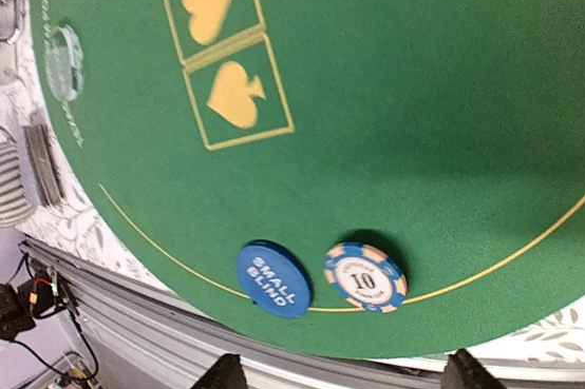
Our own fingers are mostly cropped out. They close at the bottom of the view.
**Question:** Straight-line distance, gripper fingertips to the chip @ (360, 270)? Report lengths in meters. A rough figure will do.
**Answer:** 0.07 meters

